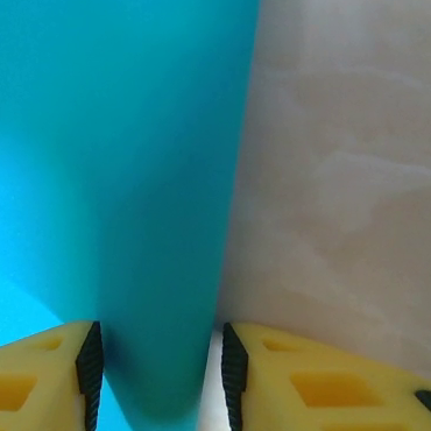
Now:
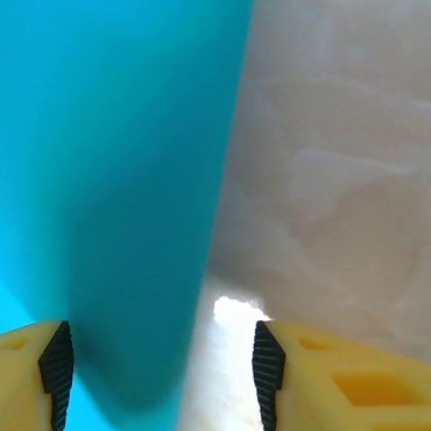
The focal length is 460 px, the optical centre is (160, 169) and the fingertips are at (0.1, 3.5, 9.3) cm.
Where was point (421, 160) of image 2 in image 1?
out of view
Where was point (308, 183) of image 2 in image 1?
[338, 192]
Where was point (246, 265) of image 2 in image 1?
[267, 283]
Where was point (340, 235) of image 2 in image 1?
[377, 254]
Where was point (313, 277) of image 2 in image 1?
[346, 301]
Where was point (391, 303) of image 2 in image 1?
out of view
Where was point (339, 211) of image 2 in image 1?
[376, 225]
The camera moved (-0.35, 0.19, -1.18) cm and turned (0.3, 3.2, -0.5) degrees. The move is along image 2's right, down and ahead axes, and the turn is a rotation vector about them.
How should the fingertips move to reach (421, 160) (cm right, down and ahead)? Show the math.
Match in image 1: out of view, so can't triangulate
Estimated depth ~ 8.5 cm
Right of the camera = (x - centre x) * depth / focal length = (421 - 160) * 8.5 / 460 = 4.8 cm
Down from the camera = (y - centre y) * depth / focal length = (160 - 169) * 8.5 / 460 = -0.2 cm
From the fingertips = (right, down, depth) - fingertips = (4.8, -0.2, 8.5) - (0.1, 3.5, 9.3) = (4.7, -3.7, -0.8) cm
Would closing now pinch that exact spot? no
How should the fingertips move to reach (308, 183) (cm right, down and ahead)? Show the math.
Match in image 1: (338, 192)
Lens distortion: small
Corrected for the turn = (338, 192) rotated by (-0.3, -3.2, 0.5) degrees = (309, 195)
Disparity in y = 195 - 183 = 12 px
Pixels from centre = 195 - 169 = 26 px
Depth = (focal length * move down - pixels from centre * move ahead) / disparity = (460 * 0.19 - 26 * (-1.18)) / 12 = (87.4 - (-30.68)) / 12 = 118.08 / 12 = 9.8 cm
Right of the camera = (x - centre x) * depth / focal length = (308 - 160) * 9.8 / 460 = 3.2 cm
Down from the camera = (y - centre y) * depth / focal length = (183 - 169) * 9.8 / 460 = 0.3 cm
From the fingertips = (right, down, depth) - fingertips = (3.2, 0.3, 9.8) - (0.1, 3.5, 9.3) = (3.1, -3.2, 0.5) cm
Would closing now pinch that exact spot? no
